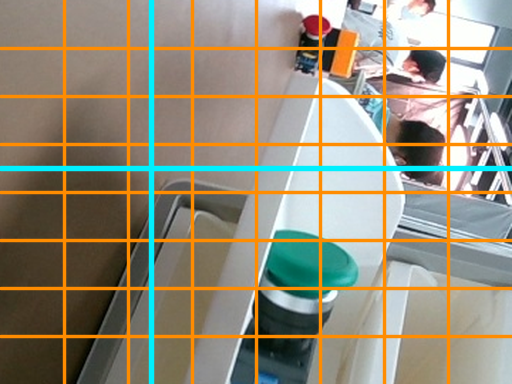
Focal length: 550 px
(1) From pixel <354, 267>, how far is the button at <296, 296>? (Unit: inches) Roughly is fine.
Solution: Approx. 1 in
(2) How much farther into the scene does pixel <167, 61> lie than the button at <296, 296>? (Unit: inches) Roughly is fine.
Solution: Approx. 4 in
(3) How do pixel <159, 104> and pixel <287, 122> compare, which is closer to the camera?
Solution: Pixel <287, 122>
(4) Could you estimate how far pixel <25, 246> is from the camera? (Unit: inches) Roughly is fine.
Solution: Approx. 8 in
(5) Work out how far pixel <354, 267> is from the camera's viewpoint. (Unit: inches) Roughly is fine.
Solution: Approx. 8 in
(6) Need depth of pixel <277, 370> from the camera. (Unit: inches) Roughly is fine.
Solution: Approx. 8 in
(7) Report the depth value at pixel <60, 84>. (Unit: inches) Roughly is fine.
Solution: Approx. 8 in
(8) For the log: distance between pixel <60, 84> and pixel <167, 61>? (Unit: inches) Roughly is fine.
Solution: Approx. 4 in
